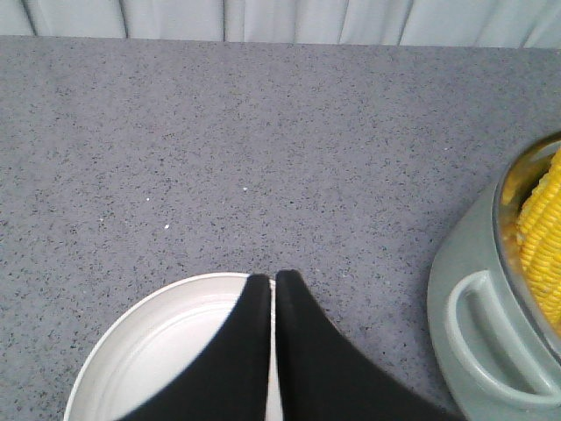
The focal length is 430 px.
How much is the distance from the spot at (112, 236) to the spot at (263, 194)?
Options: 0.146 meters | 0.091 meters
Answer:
0.146 meters
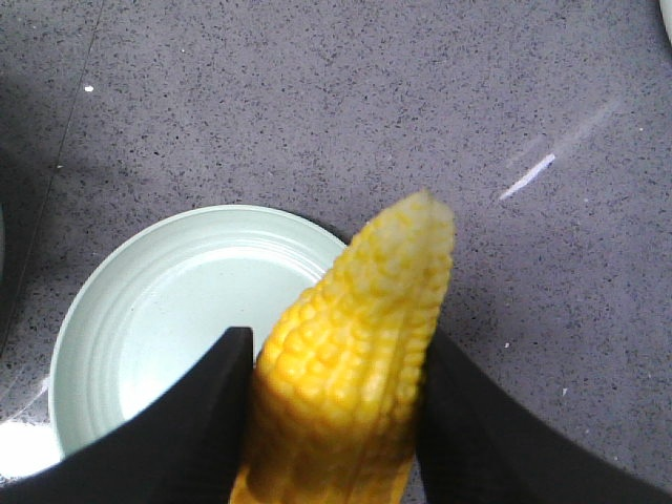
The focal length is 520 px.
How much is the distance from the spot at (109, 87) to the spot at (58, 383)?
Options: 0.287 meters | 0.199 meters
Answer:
0.199 meters
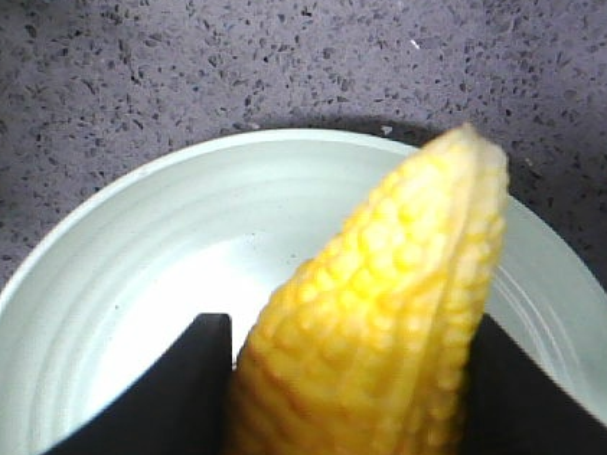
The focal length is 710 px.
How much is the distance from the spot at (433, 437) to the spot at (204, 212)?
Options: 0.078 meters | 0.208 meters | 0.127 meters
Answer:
0.127 meters
